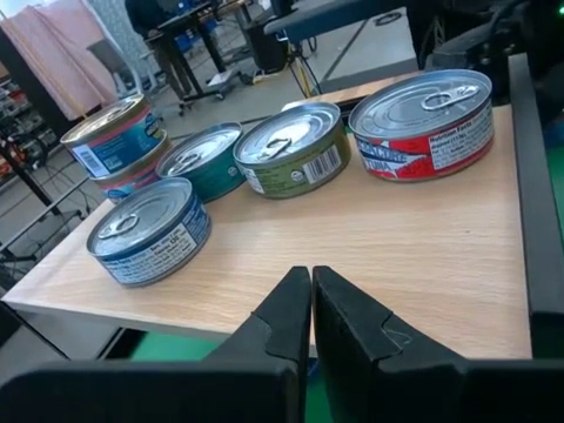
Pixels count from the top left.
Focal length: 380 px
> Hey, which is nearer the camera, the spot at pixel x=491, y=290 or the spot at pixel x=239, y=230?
Looks like the spot at pixel x=491, y=290.
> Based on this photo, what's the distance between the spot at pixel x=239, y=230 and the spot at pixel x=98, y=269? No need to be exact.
Around 13cm.
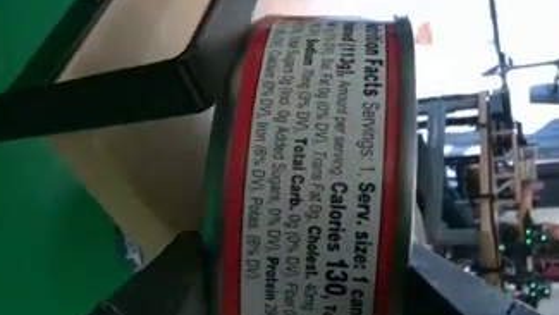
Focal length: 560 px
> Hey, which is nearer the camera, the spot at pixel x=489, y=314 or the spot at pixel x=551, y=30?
Looks like the spot at pixel x=489, y=314.
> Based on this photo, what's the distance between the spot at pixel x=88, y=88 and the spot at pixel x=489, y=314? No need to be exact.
Around 7cm.
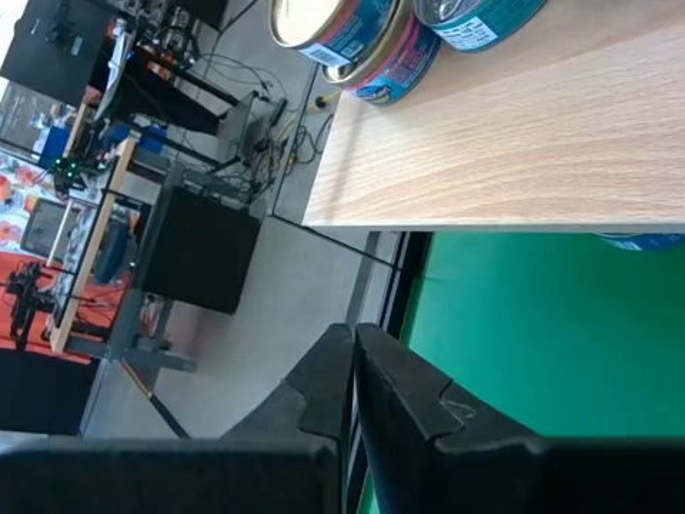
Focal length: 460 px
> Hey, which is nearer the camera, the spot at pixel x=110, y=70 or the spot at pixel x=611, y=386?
Looks like the spot at pixel x=611, y=386.
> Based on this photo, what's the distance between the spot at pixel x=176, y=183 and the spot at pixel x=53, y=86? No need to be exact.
Around 99cm.
